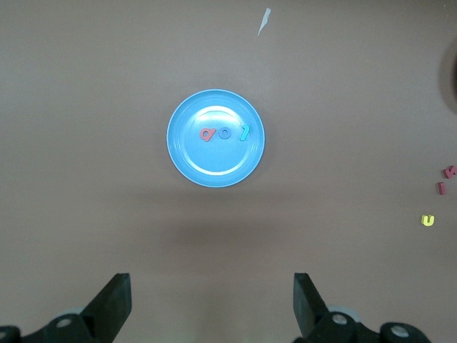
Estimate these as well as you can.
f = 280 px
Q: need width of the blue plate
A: 19.7 centimetres
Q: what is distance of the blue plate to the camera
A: 57.7 centimetres
